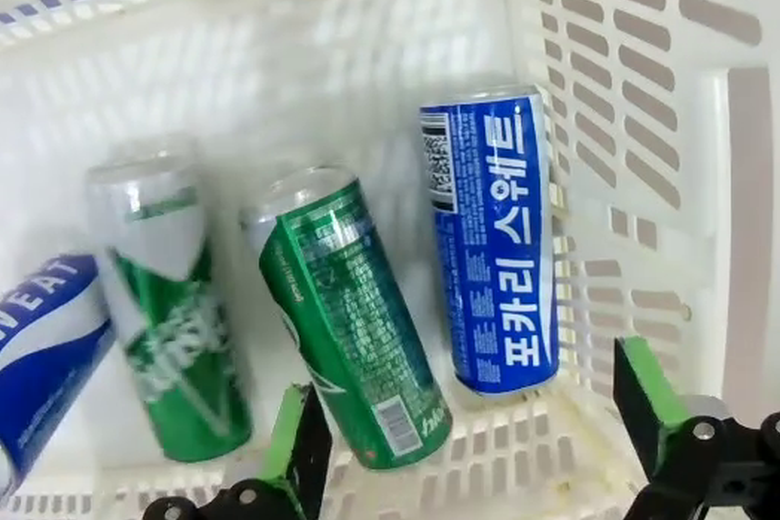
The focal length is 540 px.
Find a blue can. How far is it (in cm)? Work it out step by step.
Location: (484, 140)
Endpoints: (437, 248), (551, 235)
Size in the image = √((551 - 437)² + (248 - 235)²) = 115 px
Real size ≈ 4.6 cm
Depth = focal length · real size / size in the image = 540 · 4.6 / 115 = 21.6 cm
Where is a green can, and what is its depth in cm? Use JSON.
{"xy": [146, 212], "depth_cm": 18.3}
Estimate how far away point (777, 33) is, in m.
0.099
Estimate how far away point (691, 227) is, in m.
0.145
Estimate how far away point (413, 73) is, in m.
0.237
